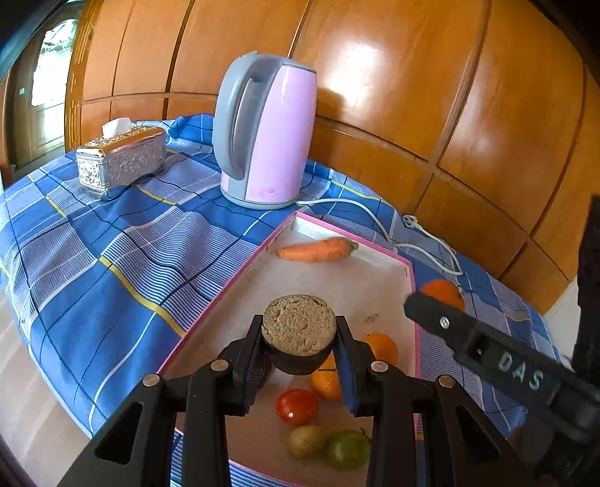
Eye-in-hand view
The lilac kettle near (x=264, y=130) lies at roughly 282 mm from the camera.
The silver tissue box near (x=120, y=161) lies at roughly 281 mm from the camera.
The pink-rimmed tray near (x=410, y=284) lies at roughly 286 mm from the camera.
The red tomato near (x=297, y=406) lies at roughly 136 mm from the camera.
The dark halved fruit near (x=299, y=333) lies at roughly 97 mm from the camera.
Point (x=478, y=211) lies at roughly 441 mm from the camera.
